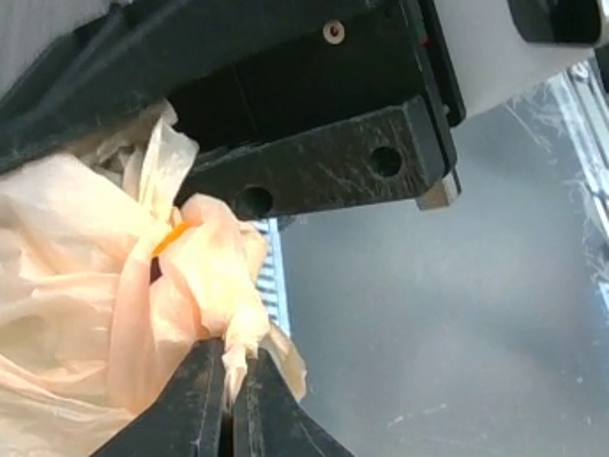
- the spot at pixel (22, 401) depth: 15.6 centimetres
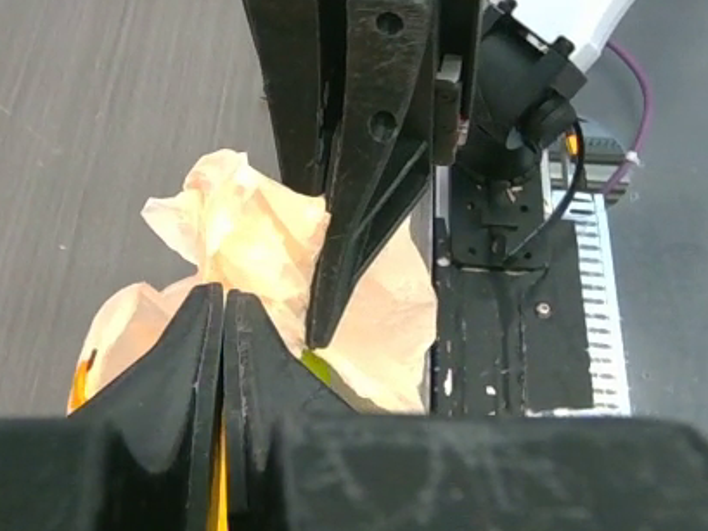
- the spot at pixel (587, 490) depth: 3.5 centimetres
